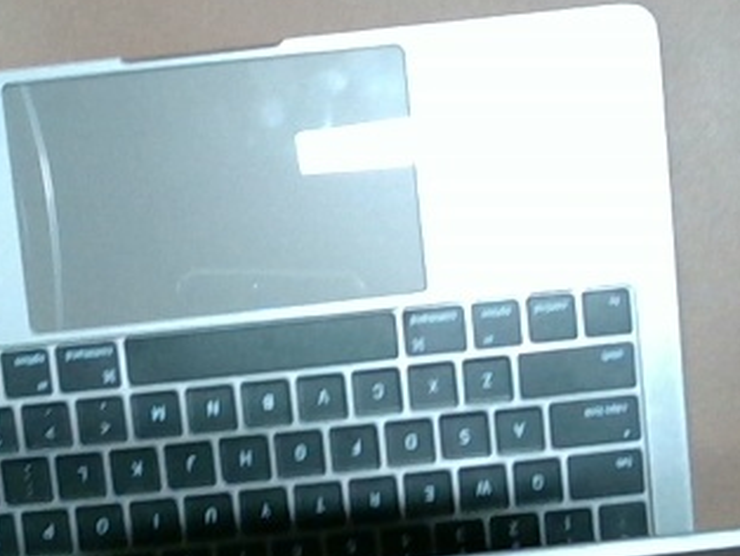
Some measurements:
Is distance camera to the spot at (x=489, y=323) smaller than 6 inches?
Nope
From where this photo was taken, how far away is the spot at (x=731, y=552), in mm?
I'd estimate 152 millimetres.
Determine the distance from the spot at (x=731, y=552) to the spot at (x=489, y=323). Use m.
Best guess: 0.17 metres.
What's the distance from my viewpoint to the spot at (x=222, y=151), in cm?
The spot at (x=222, y=151) sits about 31 centimetres away.
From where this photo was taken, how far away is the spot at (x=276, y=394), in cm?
31 centimetres from the camera.
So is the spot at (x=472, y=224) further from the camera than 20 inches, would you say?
Nope
